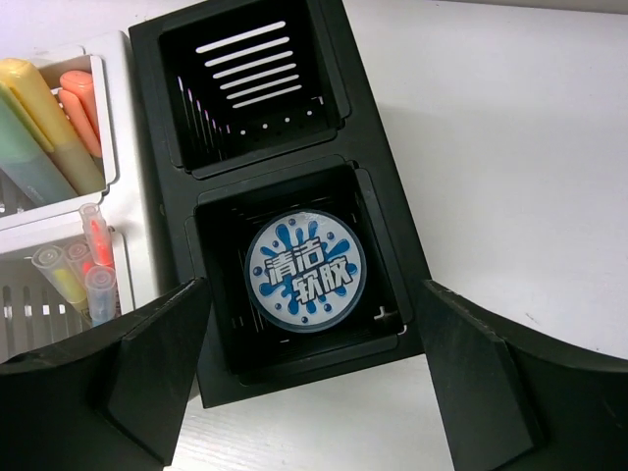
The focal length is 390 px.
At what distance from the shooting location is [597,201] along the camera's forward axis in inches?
10.81

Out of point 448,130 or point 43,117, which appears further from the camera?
point 448,130

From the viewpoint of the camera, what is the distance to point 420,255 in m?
0.16

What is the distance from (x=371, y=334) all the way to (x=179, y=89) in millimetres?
155

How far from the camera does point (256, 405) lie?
28.2 cm

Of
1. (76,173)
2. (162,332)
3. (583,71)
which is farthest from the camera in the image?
(583,71)

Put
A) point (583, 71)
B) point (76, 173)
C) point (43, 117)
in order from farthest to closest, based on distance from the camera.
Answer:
point (583, 71) > point (76, 173) > point (43, 117)

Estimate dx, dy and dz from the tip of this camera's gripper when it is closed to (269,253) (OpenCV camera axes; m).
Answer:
(-0.020, -0.011, 0.041)

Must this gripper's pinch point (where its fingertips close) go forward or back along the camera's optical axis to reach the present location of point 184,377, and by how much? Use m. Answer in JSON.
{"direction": "back", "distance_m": 0.025}

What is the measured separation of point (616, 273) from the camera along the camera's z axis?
0.27 meters

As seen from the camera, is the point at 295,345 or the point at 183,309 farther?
the point at 295,345

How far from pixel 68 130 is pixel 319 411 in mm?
238

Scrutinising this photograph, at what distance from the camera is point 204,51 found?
0.21 metres

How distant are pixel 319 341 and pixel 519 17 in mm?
302

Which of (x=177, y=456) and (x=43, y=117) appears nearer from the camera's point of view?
(x=43, y=117)

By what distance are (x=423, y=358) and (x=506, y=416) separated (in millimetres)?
205

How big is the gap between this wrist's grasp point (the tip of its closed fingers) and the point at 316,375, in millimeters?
38

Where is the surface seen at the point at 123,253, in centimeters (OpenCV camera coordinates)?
(-8.5, 0.9, 17.3)

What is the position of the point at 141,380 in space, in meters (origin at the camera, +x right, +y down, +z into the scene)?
(-0.041, 0.036, 0.094)

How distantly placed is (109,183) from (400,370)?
0.722ft

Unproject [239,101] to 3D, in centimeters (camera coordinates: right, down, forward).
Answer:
(-4.9, -9.1, 26.6)

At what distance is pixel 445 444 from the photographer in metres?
0.26

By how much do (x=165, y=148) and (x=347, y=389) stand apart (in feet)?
0.66

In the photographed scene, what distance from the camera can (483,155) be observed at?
0.29 meters

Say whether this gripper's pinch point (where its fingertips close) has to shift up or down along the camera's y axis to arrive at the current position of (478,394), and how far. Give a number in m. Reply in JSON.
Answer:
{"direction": "down", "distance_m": 0.018}

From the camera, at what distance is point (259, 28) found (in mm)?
204

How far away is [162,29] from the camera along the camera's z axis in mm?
191
